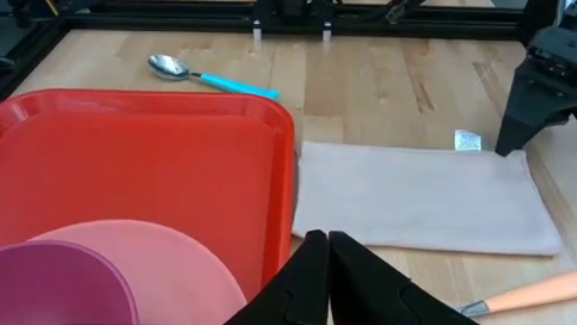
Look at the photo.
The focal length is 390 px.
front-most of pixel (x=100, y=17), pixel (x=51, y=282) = pixel (x=51, y=282)
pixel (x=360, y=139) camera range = 438 millimetres
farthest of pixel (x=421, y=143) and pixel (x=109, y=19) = pixel (x=109, y=19)
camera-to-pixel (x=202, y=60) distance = 556 millimetres
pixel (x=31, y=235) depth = 333 millimetres
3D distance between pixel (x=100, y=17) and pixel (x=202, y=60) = 207 millimetres
